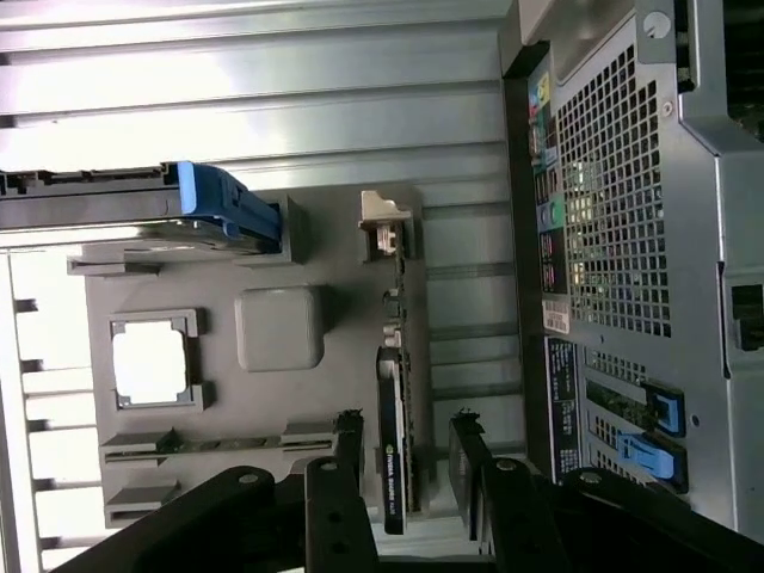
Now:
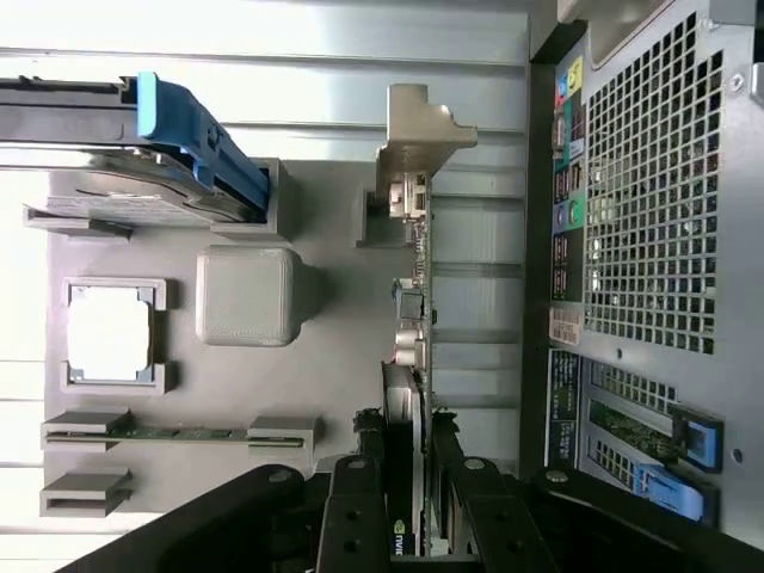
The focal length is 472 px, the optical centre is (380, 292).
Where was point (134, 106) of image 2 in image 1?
[175, 187]
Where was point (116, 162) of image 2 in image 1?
[161, 231]
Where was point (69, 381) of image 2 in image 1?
[118, 407]
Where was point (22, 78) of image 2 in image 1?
[82, 172]
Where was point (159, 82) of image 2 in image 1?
[195, 167]
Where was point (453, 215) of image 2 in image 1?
[447, 223]
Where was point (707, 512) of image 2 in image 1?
[677, 470]
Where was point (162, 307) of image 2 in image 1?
[195, 334]
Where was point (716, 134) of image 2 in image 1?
[657, 151]
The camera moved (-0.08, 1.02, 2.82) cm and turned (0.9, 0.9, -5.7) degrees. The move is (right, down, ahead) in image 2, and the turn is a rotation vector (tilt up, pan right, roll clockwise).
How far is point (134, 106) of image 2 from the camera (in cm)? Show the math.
Match in image 1: (175, 187)
Lens distortion: small
Without the rotation = (175, 187) rotated by (-0.9, -0.9, 5.7) degrees = (178, 174)
Disparity in y = 174 − 106 = 68 px
Pixels from centre = 174 − 292 = -118 px
Depth = (focal length × move down − pixels from centre × move ahead) ÷ disparity = (472 × 1.02 − (-118) × 2.82) ÷ 68 = (481.44 − (-332.76)) ÷ 68 = 814.2 ÷ 68 = 12.0 cm
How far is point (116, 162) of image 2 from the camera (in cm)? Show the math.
Match in image 1: (161, 231)
Lens distortion: small
Without the rotation = (161, 231) rotated by (-0.9, -0.9, 5.7) degrees = (159, 216)
Disparity in y = 216 − 162 = 54 px
Pixels from centre = 216 − 292 = -76 px
Depth = (focal length × move down − pixels from centre × move ahead) ÷ disparity = (472 × 1.02 − (-76) × 2.82) ÷ 54 = (481.44 − (-214.32)) ÷ 54 = 695.76 ÷ 54 = 12.9 cm
